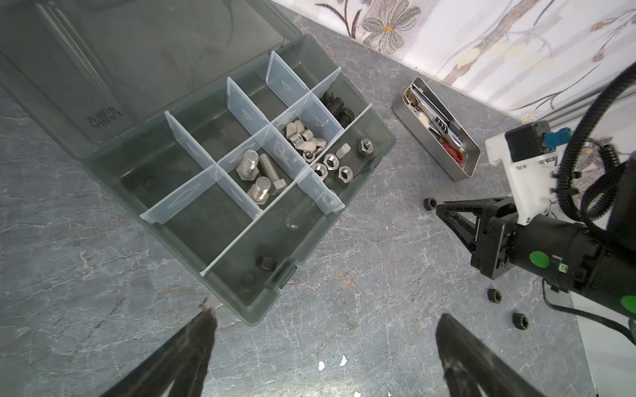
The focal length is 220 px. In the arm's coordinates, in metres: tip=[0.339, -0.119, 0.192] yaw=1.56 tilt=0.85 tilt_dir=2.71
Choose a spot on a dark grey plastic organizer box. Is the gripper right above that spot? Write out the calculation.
Dark grey plastic organizer box: at (311, 245)
Where the gripper would land: (255, 289)
Error right in the picture ≈ 0.052 m
Error up in the picture ≈ 0.045 m
Picture right, in the arm's axes = (cos(yaw), sin(yaw)) = (cos(1.56), sin(1.56)) = (0.011, 1.000)
Picture up, in the arm's axes = (-sin(yaw), cos(yaw)) = (-1.000, 0.011)
Move = error right × picture right + error up × picture up = 0.052 × (0.011, 1.000) + 0.045 × (-1.000, 0.011) = (-0.044, 0.052) m
Goal = tip + move = (0.339, -0.119) + (-0.044, 0.052) = (0.295, -0.067) m
Distance to move = √((-0.044)² + 0.052²) = 0.068 m
Lined up (within 0.02 m)? 0.068 ≥ 0.02, so no
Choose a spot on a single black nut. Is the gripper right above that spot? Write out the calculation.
Single black nut: at (266, 264)
Where the gripper would land: (255, 289)
Error right in the picture ≈ 0.007 m
Error up in the picture ≈ 0.026 m
Picture right, in the arm's axes = (cos(yaw), sin(yaw)) = (cos(1.56), sin(1.56)) = (0.011, 1.000)
Picture up, in the arm's axes = (-sin(yaw), cos(yaw)) = (-1.000, 0.011)
Move = error right × picture right + error up × picture up = 0.007 × (0.011, 1.000) + 0.026 × (-1.000, 0.011) = (-0.026, 0.007) m
Goal = tip + move = (0.339, -0.119) + (-0.026, 0.007) = (0.313, -0.112) m
Distance to move = √((-0.026)² + 0.007²) = 0.027 m
Lined up (within 0.02 m)? 0.027 ≥ 0.02, so no
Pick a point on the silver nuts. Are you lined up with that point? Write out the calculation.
Silver nuts: at (335, 164)
Where the gripper would land: (255, 289)
Error right in the picture ≈ 0.099 m
Error up in the picture ≈ 0.157 m
Picture right, in the arm's axes = (cos(yaw), sin(yaw)) = (cos(1.56), sin(1.56)) = (0.011, 1.000)
Picture up, in the arm's axes = (-sin(yaw), cos(yaw)) = (-1.000, 0.011)
Move = error right × picture right + error up × picture up = 0.099 × (0.011, 1.000) + 0.157 × (-1.000, 0.011) = (-0.156, 0.101) m
Goal = tip + move = (0.339, -0.119) + (-0.156, 0.101) = (0.183, -0.018) m
Distance to move = √((-0.156)² + 0.101²) = 0.186 m
Lined up (within 0.02 m)? 0.186 ≥ 0.02, so no
